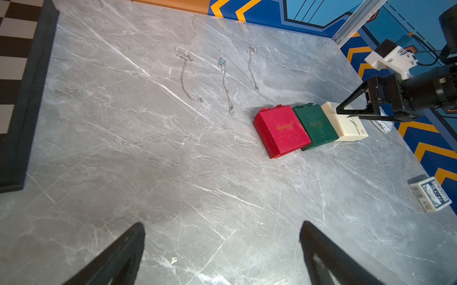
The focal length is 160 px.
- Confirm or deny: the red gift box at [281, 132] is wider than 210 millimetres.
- no
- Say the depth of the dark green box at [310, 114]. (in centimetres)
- 35.0 centimetres
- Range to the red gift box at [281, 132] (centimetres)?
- 30.2 centimetres
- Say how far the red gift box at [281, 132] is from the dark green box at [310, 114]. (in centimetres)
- 10.1 centimetres
